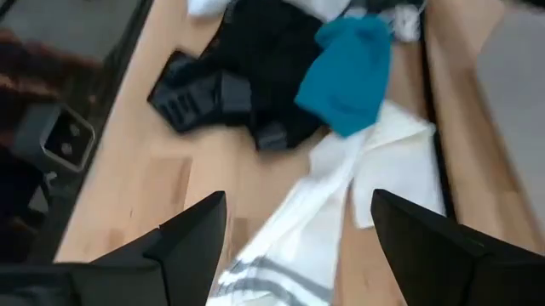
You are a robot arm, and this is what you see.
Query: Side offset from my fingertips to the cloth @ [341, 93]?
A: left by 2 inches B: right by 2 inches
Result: B: right by 2 inches
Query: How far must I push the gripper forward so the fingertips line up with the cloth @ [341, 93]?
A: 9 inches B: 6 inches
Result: B: 6 inches
